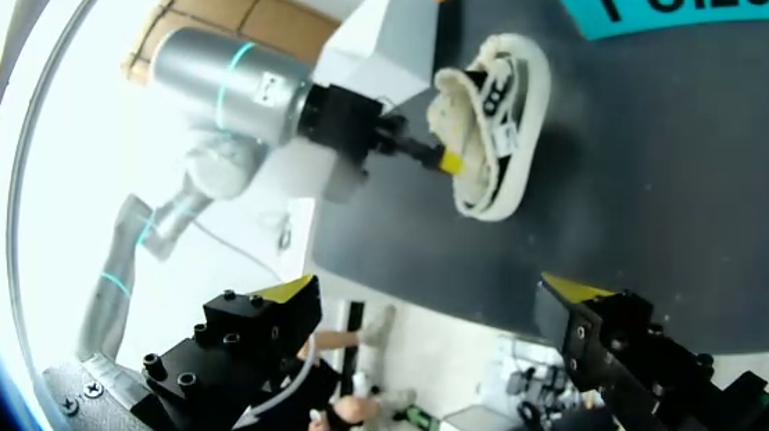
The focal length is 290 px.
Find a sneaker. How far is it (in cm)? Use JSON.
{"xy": [486, 112], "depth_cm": 31.0}
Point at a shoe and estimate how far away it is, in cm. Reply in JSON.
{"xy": [375, 334], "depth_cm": 147.4}
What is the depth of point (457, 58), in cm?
53.2
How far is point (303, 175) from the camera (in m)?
1.58
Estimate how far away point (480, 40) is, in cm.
49.4
